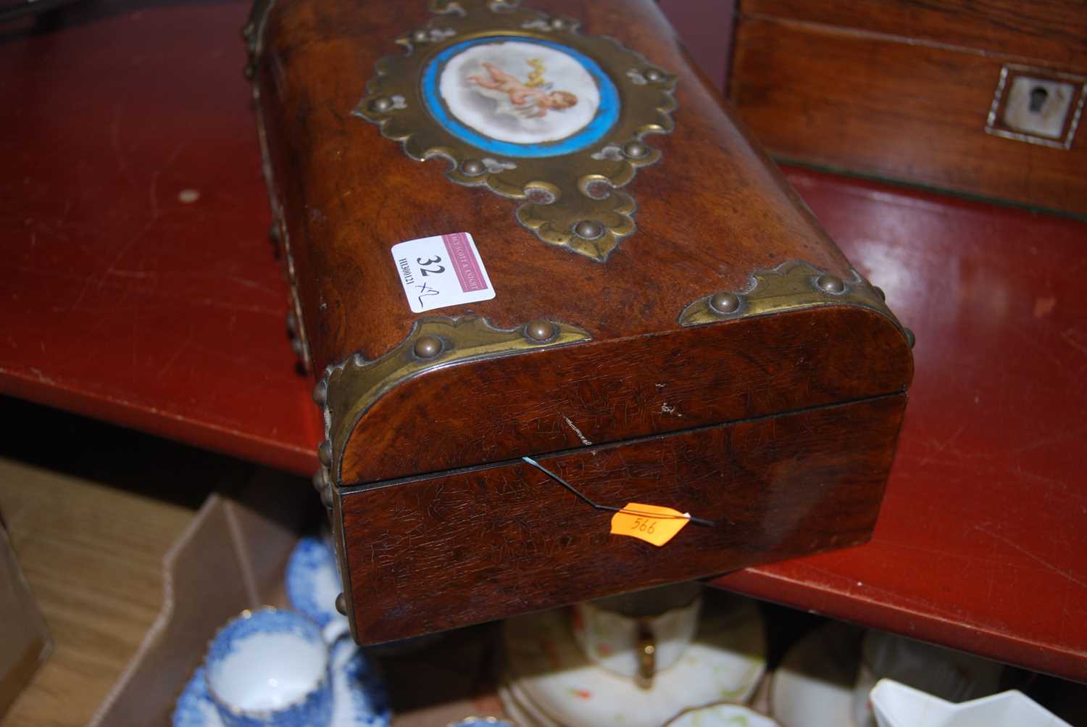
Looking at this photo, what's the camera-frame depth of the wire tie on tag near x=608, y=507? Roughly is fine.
540 mm
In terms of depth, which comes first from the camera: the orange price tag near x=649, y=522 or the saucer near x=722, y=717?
The orange price tag
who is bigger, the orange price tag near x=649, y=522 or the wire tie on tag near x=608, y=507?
The wire tie on tag
